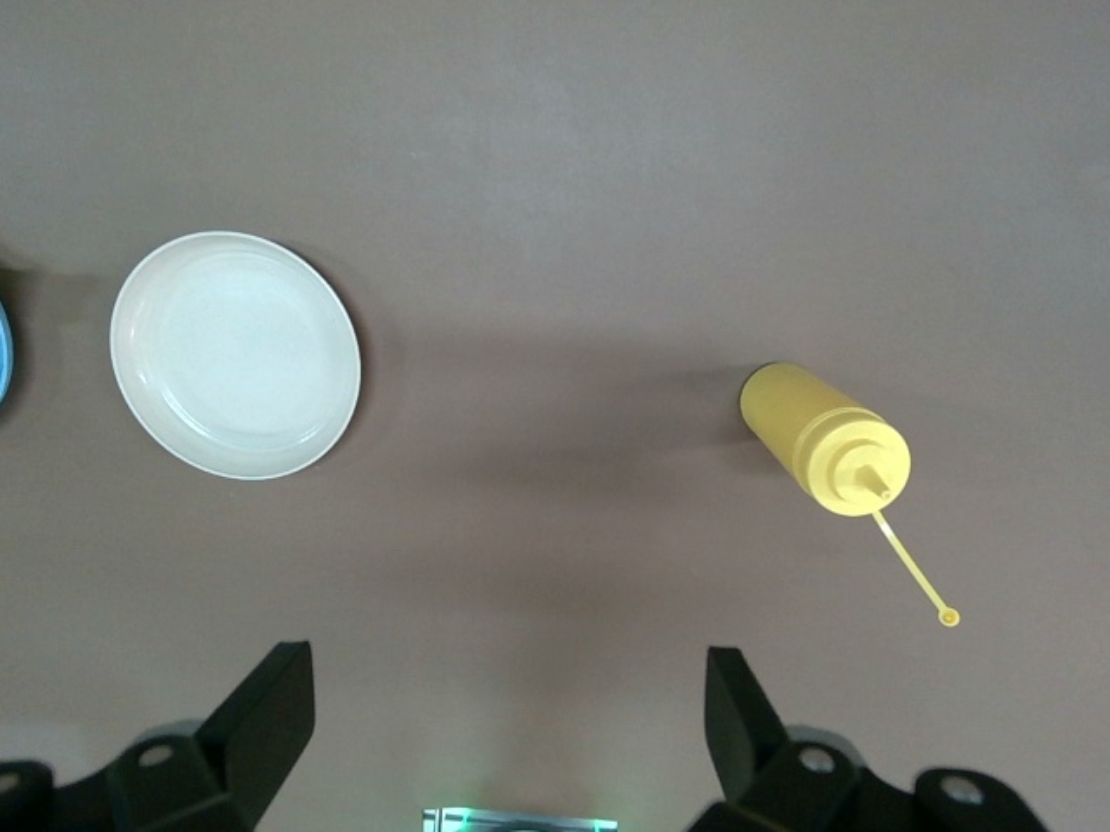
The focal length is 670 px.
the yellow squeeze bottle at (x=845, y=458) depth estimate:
38.5 centimeters
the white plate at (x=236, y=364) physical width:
19.7 centimeters
